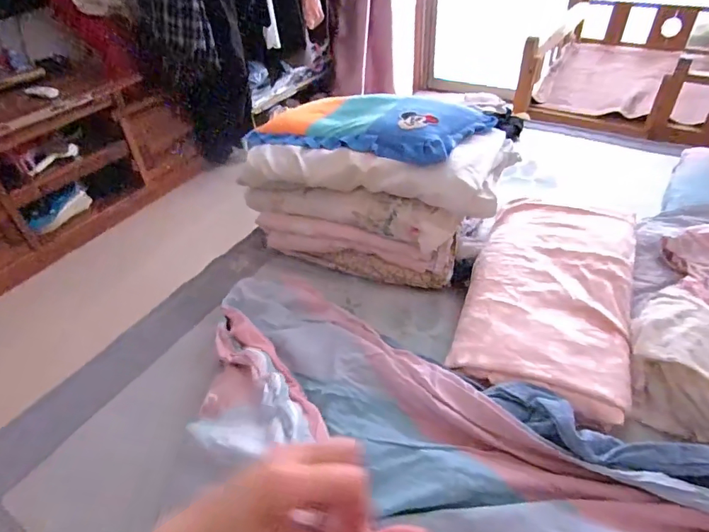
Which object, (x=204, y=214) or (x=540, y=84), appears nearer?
(x=540, y=84)

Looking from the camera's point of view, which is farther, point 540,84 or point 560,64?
point 560,64

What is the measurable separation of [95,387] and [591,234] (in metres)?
1.039

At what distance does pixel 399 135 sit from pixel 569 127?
1189 millimetres

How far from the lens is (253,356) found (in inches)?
27.80

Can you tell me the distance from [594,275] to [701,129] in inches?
41.82

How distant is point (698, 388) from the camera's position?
0.665 meters

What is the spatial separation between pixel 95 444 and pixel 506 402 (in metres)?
0.692

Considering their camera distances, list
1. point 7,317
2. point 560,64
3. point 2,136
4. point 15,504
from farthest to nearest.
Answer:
point 560,64, point 7,317, point 2,136, point 15,504

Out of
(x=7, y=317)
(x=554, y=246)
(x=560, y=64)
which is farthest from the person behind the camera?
(x=560, y=64)

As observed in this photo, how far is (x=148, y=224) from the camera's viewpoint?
2.139 meters

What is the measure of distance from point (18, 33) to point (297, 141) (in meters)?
1.598

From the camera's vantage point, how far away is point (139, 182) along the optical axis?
2.032m

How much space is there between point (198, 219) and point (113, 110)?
0.638 meters

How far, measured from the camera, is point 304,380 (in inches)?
30.20

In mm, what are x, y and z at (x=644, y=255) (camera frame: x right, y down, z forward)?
(616, -22, 963)

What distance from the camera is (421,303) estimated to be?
95.1 centimetres

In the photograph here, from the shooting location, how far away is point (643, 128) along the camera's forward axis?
5.317 feet

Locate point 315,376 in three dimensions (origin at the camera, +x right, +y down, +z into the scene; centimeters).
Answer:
(-6.5, 18.6, 76.8)

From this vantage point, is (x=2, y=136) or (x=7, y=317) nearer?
(x=2, y=136)

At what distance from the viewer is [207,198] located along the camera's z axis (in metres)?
2.289

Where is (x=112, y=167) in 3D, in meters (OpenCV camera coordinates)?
(-1.027, -0.420, 1.927)

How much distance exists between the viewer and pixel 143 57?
6.096 ft
